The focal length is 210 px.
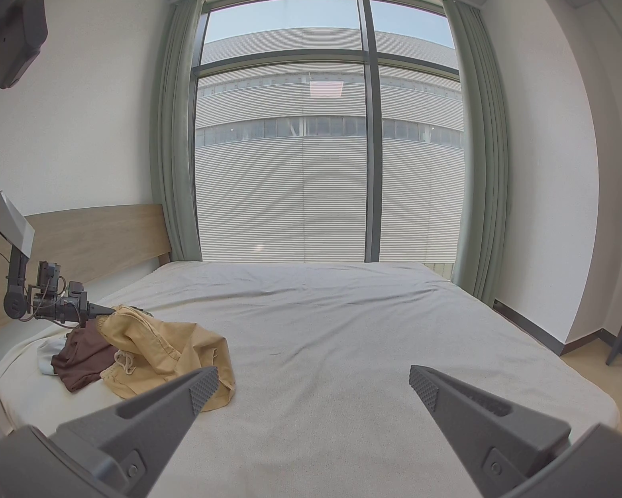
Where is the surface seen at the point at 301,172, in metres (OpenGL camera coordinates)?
(-0.073, 0.581, -1.522)

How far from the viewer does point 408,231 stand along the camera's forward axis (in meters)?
1.476

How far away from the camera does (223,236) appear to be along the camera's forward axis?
1.600 m

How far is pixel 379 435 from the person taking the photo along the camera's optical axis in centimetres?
26.9

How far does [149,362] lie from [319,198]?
1422mm

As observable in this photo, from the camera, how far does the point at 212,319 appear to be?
695 millimetres

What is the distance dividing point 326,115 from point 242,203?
3.075 feet

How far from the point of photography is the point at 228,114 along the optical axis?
1443 mm

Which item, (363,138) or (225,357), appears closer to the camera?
(225,357)

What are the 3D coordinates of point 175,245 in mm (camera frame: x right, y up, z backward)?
(-1078, 39, -1472)

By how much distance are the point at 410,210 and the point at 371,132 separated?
63.4 cm

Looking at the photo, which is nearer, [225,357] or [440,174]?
[225,357]

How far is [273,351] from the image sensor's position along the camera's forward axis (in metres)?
0.531

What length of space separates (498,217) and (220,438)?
1.960m

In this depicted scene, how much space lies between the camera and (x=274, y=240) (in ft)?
5.274

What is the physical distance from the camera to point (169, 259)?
1.490 metres

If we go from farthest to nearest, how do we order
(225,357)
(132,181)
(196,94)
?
(196,94) → (132,181) → (225,357)

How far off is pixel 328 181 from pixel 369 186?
1.013ft

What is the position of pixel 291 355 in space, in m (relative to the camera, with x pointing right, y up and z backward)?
(-0.055, -0.286, -0.513)

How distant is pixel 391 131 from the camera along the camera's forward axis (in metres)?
1.358

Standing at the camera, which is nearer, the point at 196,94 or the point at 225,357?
the point at 225,357

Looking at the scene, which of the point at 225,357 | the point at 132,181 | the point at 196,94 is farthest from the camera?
the point at 196,94

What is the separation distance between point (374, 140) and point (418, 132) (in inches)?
14.83
